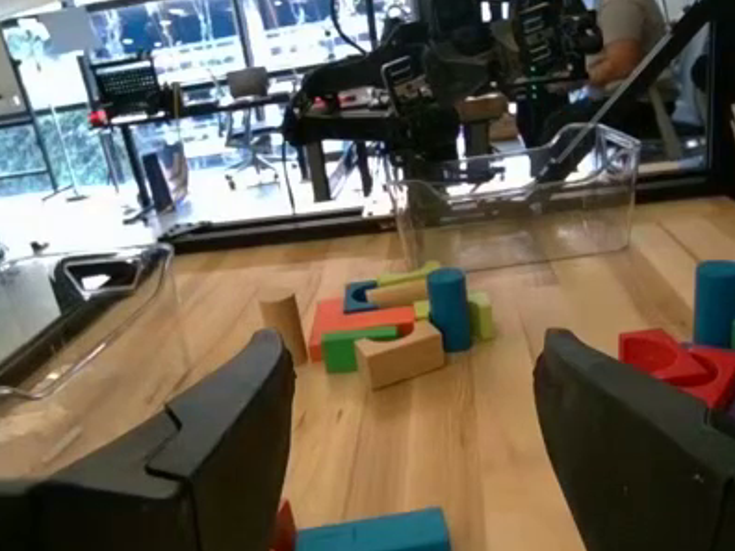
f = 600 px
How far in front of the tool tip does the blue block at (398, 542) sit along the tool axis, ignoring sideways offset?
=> 11.7 centimetres
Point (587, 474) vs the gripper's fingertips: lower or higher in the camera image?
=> lower
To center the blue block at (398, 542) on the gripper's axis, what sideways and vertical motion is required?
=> right: 0.8 centimetres, down: 16.1 centimetres
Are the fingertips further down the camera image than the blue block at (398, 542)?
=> no
